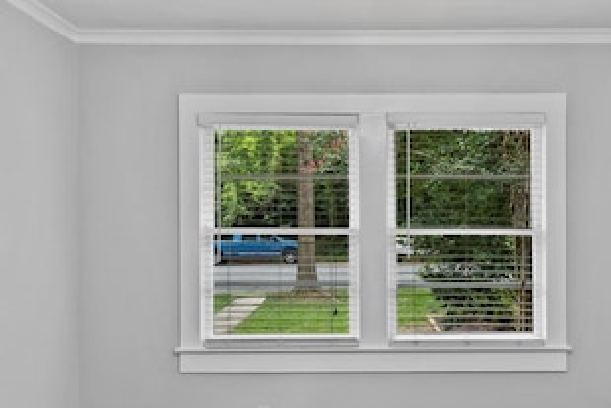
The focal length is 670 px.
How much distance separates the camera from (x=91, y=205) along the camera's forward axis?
4040 mm

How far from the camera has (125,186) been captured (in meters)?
4.03

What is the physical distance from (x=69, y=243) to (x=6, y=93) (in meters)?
0.94

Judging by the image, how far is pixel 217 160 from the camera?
402 cm

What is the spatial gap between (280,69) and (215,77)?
38 cm

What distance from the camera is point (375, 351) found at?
385cm

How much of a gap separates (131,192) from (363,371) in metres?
1.70

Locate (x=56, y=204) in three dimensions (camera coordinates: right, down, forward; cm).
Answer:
(-133, 1, 380)

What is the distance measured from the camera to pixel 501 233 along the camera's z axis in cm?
382

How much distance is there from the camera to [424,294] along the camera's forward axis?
12.8 ft

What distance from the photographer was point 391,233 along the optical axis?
3880 mm

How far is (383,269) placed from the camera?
153 inches

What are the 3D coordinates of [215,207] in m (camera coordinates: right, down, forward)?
(-0.51, 0.03, 4.02)

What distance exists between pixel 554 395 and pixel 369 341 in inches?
44.1

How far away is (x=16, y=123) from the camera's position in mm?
3446

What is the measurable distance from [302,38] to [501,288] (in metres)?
1.85

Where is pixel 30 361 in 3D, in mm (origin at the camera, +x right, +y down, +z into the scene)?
(-1362, 795, 3513)

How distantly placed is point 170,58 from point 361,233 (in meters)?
1.49
